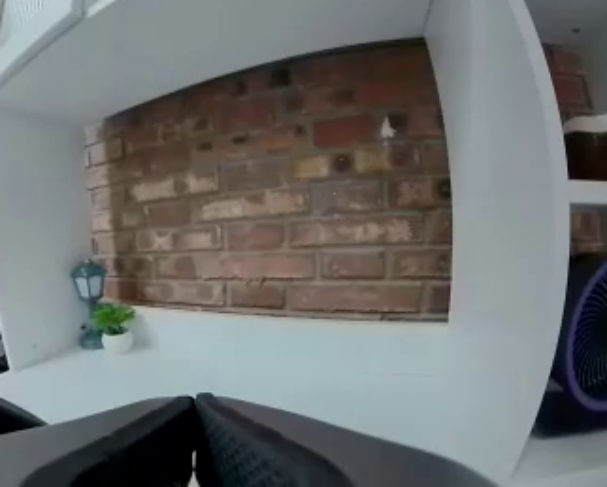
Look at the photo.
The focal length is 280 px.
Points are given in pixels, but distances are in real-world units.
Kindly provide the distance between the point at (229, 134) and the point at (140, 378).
49.1 cm

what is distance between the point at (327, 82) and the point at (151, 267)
54.2 cm

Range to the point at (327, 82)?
51.5 cm

